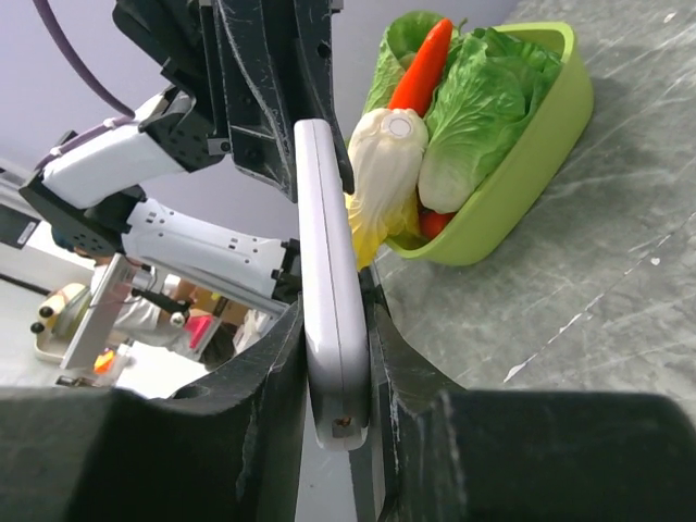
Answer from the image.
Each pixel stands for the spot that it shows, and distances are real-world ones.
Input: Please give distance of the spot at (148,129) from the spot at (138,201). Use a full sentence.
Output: The distance of the spot at (148,129) from the spot at (138,201) is about 19.5 cm.
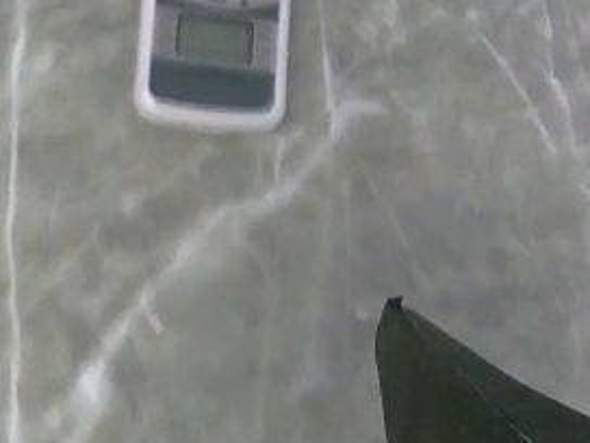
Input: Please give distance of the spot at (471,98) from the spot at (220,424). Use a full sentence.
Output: The distance of the spot at (471,98) from the spot at (220,424) is about 15.9 cm.
